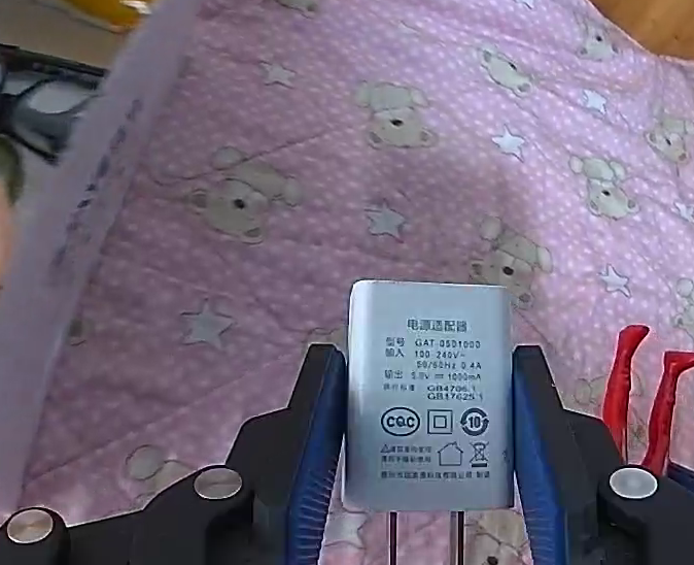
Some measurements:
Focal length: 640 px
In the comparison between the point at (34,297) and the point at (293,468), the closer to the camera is the point at (293,468).
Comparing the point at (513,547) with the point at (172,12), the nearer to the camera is the point at (172,12).
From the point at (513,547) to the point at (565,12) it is 43.4 cm.
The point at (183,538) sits 7.3 cm from the camera.
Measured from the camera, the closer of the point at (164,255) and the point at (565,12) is the point at (164,255).
